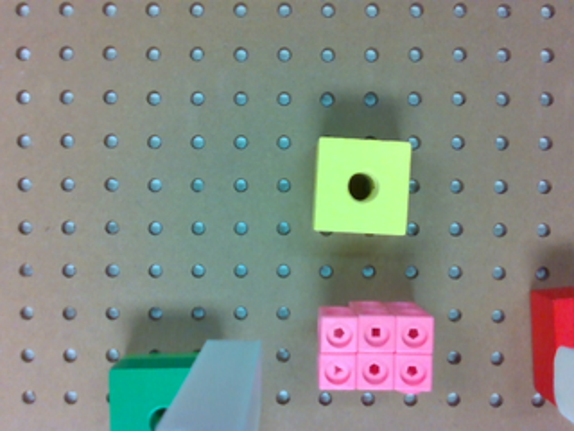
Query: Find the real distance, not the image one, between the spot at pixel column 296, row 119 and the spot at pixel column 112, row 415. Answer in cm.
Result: Somewhere around 19.5 cm.
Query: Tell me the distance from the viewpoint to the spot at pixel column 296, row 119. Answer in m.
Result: Somewhere near 0.323 m.
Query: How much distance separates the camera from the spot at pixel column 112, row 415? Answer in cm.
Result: Close to 30.2 cm.
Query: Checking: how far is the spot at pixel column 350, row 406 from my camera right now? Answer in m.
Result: 0.330 m or so.
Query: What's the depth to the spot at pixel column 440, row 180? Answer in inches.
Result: 12.8 in or so.
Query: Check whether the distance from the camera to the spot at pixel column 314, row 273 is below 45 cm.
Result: yes
